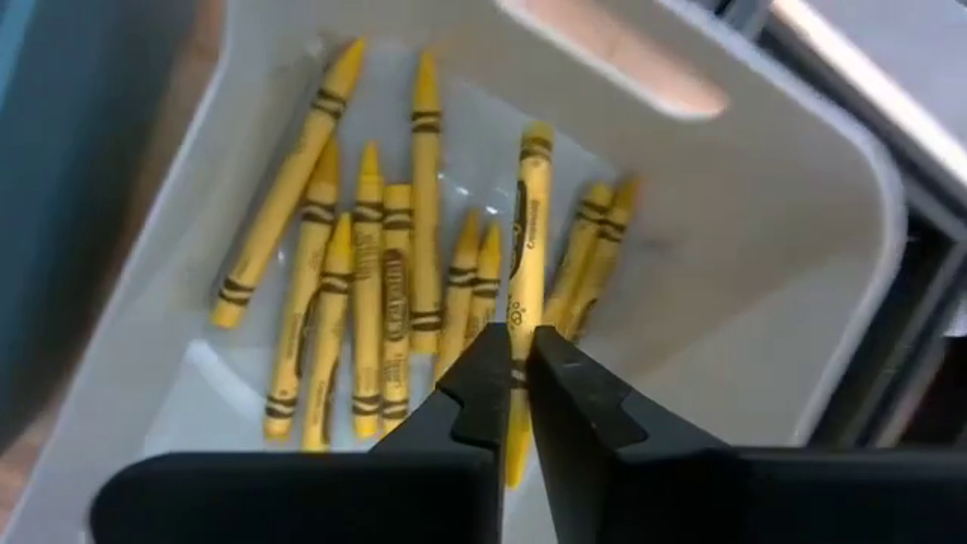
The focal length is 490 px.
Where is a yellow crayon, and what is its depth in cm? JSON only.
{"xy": [239, 284], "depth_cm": 14.3}
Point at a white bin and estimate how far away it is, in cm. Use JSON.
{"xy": [763, 241], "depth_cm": 11.7}
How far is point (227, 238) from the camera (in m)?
0.145
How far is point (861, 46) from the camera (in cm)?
17.6
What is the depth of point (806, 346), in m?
0.107
